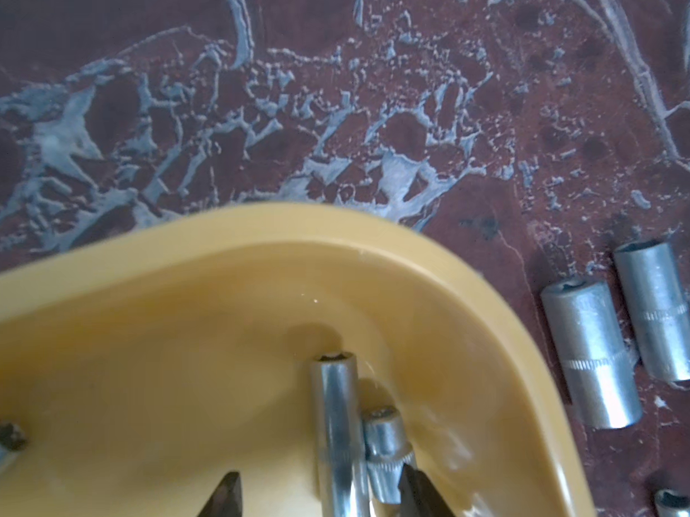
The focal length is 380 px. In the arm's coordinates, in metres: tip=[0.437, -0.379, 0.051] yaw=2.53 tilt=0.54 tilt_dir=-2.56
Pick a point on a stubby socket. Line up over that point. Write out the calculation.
Stubby socket: at (386, 440)
Spot straight below the gripper: (310, 454)
Gap right in the picture ~ 0.022 m
Gap up in the picture ~ 0.005 m
Picture right, in the arm's axes = (cos(yaw), sin(yaw)) = (cos(2.53), sin(2.53)) = (-0.819, 0.574)
Picture up, in the arm's axes = (-sin(yaw), cos(yaw)) = (-0.574, -0.819)
Move = gap right * picture right + gap up * picture up = 0.022 * (-0.819, 0.574) + 0.005 * (-0.574, -0.819) = (-0.021, 0.009) m
New position = tip + move = (0.437, -0.379) + (-0.021, 0.009) = (0.416, -0.370) m
Length of the move = sqrt((-0.021)**2 + 0.009**2) = 0.023 m
Lined up to begin with (within 0.02 m)? 0.023 >= 0.02, so no
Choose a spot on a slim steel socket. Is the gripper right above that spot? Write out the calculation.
Slim steel socket: at (334, 434)
Spot straight below the gripper: (310, 454)
Gap right in the picture ~ 0.007 m
Gap up in the picture ~ 0.007 m
Picture right, in the arm's axes = (cos(yaw), sin(yaw)) = (cos(2.53), sin(2.53)) = (-0.819, 0.574)
Picture up, in the arm's axes = (-sin(yaw), cos(yaw)) = (-0.574, -0.819)
Move = gap right * picture right + gap up * picture up = 0.007 * (-0.819, 0.574) + 0.007 * (-0.574, -0.819) = (-0.010, -0.002) m
New position = tip + move = (0.437, -0.379) + (-0.010, -0.002) = (0.427, -0.381) m
Length of the move = sqrt((-0.010)**2 + (-0.002)**2) = 0.010 m
Lined up (within 0.02 m)? 0.010 < 0.02, so yes
